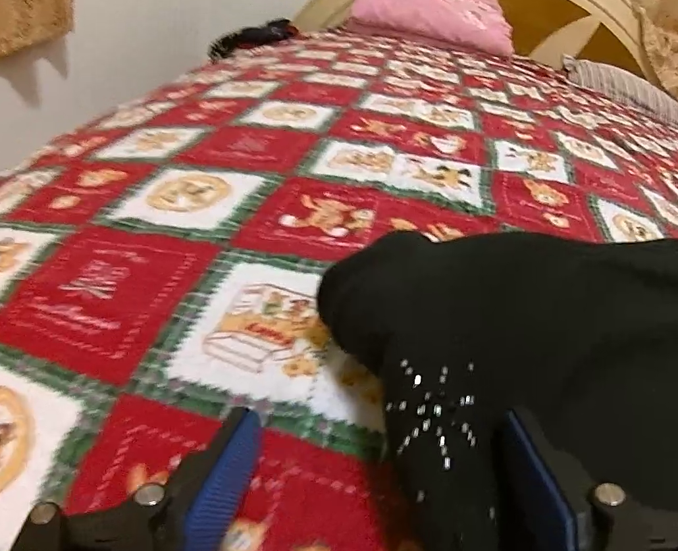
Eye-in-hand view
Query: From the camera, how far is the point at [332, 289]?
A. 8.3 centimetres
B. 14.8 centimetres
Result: B
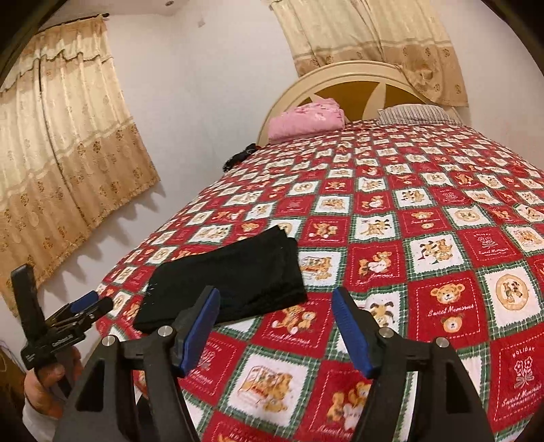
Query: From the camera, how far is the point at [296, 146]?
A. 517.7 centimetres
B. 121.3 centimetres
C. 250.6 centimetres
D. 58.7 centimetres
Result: B
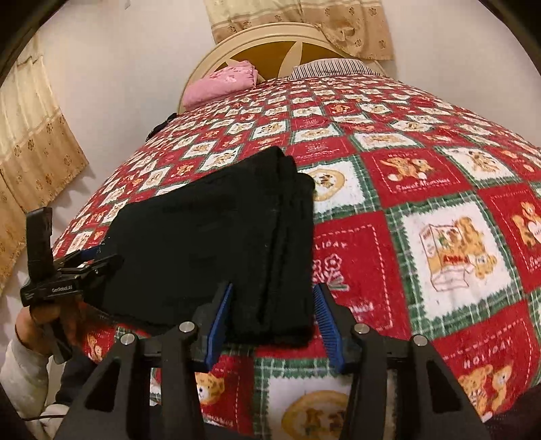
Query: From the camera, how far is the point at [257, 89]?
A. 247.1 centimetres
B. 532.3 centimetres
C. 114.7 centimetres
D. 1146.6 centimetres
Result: C
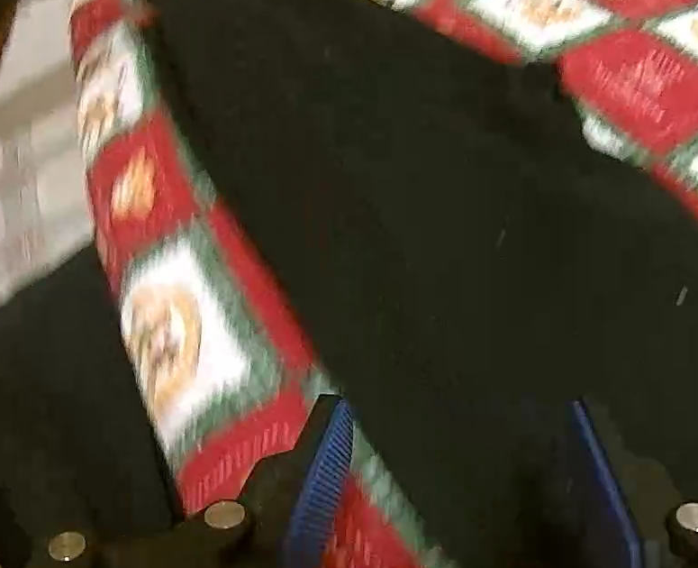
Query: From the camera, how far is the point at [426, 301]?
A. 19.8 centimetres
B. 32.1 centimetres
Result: A
